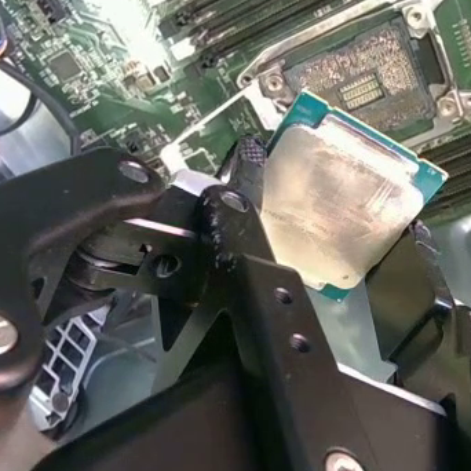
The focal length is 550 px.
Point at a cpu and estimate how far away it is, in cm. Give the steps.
Location: (338, 196)
Opposite edges: (265, 162), (398, 240)
Size in pixels = sqrt((398 - 265)^2 + (240 - 162)^2) = 154 px
Physical size ≈ 4.2 cm
Depth = focal length * physical size / size in pixels = 550 * 4.2 / 154 = 15.0 cm
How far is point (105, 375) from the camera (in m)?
0.350
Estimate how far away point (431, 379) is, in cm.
10.8
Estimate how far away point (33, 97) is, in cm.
26.9
